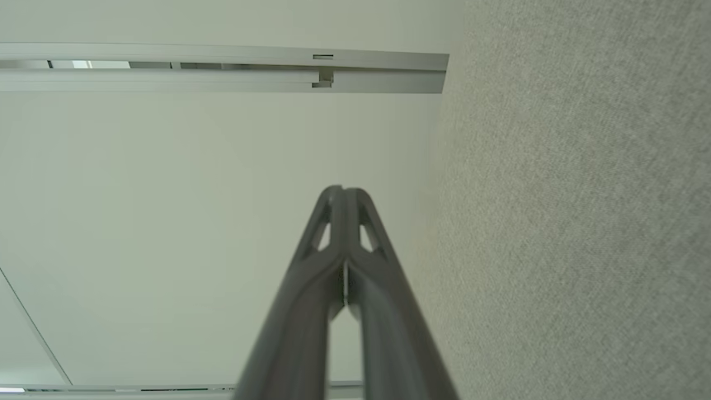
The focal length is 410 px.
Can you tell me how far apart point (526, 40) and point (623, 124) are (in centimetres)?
9.5

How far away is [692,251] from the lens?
0.142 metres

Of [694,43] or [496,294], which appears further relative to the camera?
[496,294]

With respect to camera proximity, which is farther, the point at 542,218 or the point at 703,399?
the point at 542,218

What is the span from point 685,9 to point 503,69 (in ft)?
0.436

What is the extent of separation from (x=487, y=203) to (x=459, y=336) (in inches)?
5.28

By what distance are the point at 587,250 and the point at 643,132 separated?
0.060 meters

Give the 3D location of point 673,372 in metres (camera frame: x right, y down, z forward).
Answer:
(0.113, 0.061, 0.154)

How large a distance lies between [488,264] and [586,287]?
3.92 inches

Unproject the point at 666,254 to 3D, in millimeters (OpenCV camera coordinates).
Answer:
(112, 19, 153)

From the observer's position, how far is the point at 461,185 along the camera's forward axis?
0.345 m

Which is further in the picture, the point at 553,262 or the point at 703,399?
the point at 553,262

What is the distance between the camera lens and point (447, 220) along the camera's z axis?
391 millimetres

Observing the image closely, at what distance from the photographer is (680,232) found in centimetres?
14.6

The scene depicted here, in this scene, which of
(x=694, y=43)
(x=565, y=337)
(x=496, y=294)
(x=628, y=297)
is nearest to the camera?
(x=694, y=43)

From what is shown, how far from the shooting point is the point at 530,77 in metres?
0.233

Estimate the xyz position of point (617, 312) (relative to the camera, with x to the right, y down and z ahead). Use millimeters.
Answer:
(108, 46, 177)

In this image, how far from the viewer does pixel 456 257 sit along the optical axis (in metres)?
0.363

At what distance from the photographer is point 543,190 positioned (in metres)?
0.224

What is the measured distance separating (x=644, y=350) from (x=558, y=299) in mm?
52

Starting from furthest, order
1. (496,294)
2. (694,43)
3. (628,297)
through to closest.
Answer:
(496,294) > (628,297) > (694,43)

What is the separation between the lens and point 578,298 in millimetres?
200

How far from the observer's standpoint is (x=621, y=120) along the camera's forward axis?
168mm
